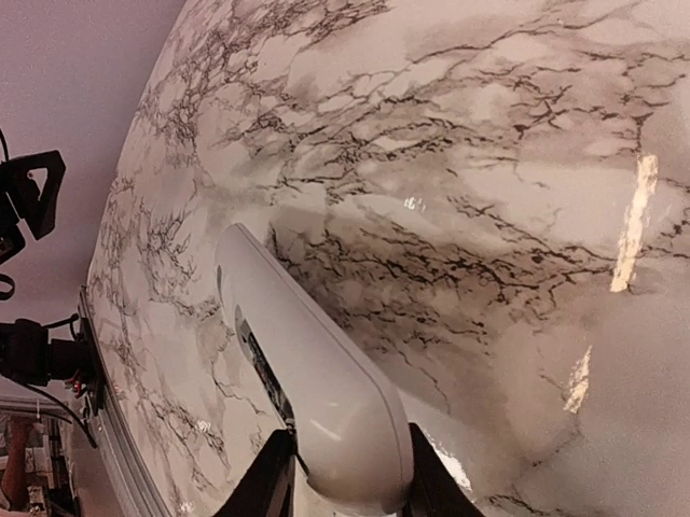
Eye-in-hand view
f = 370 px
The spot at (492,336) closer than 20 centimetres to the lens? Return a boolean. True
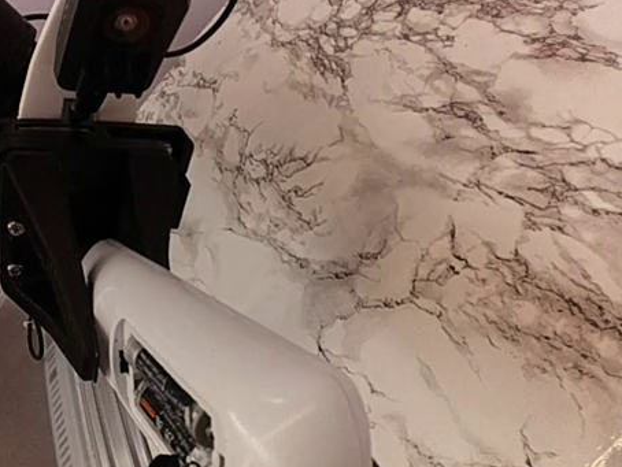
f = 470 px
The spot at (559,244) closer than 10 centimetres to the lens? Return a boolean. False
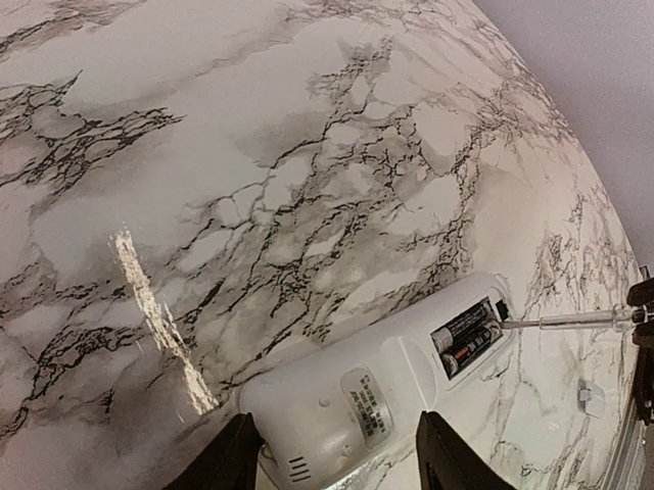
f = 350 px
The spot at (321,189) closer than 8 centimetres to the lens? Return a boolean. False
